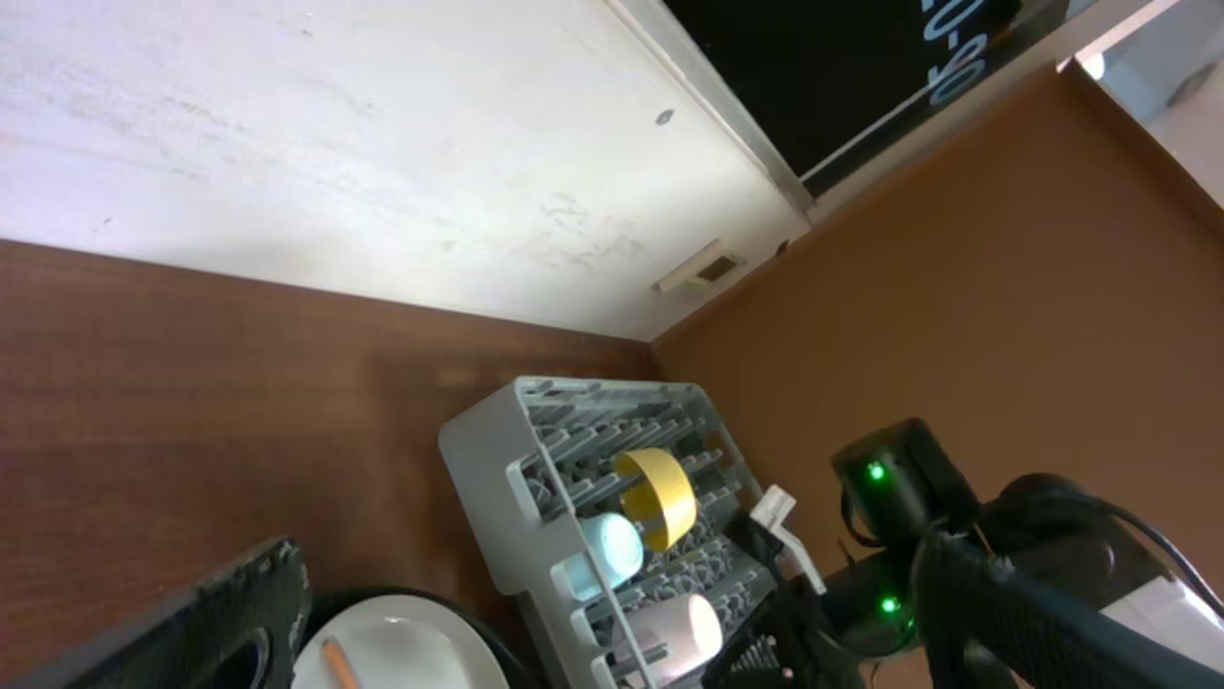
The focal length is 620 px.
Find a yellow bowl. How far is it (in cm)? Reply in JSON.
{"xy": [660, 500], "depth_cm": 65.1}
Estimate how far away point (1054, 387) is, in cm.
86.3
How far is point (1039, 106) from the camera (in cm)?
92.4
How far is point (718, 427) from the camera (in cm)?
95.2
